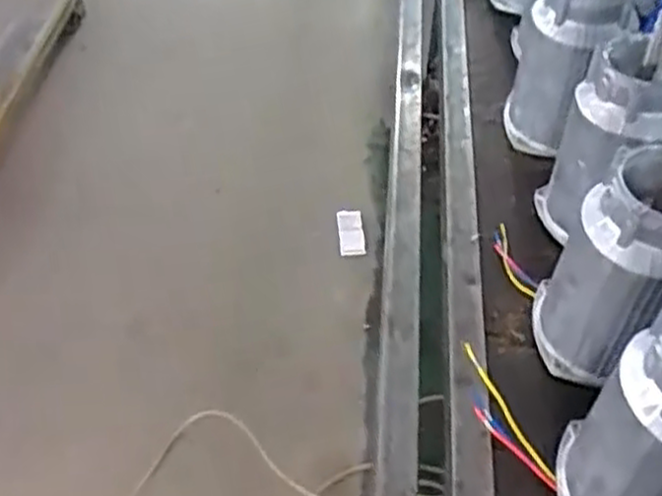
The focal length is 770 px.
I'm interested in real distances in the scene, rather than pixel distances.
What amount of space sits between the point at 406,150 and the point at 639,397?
20.43 inches

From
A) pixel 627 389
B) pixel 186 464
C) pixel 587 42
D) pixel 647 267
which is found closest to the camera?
pixel 627 389

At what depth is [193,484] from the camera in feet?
5.199

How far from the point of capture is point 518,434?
70.3 centimetres

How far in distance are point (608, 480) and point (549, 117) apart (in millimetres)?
491

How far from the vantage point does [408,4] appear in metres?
1.211

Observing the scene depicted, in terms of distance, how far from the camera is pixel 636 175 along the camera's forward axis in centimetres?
66.1

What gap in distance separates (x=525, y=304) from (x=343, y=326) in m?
1.170

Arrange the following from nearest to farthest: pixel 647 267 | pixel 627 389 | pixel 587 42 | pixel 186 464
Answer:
pixel 627 389 → pixel 647 267 → pixel 587 42 → pixel 186 464

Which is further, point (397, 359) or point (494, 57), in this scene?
point (494, 57)

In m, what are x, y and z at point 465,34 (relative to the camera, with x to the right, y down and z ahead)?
(0.212, -0.335, 1.210)

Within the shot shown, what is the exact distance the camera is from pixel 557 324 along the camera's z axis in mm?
750

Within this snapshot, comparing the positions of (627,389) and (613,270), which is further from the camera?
(613,270)

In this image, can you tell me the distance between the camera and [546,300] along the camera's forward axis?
771 mm

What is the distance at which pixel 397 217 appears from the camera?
0.870m

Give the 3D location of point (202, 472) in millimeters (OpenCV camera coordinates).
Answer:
(-264, 462, 1586)

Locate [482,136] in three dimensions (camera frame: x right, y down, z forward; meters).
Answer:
(0.193, -0.143, 0.982)

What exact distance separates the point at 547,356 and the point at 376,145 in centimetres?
170.4

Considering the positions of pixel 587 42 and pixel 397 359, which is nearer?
pixel 397 359

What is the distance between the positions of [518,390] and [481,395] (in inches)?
2.54

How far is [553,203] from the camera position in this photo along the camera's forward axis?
2.884 feet

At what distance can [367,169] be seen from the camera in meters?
2.210

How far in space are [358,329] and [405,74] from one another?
0.967 m
